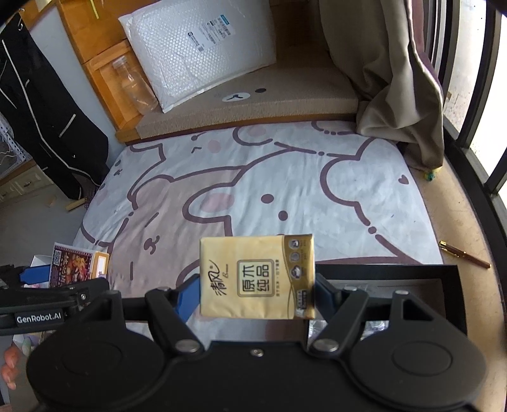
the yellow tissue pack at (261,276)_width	4.4 cm
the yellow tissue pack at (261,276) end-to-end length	6.1 cm
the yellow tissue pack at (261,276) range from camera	12.0 cm
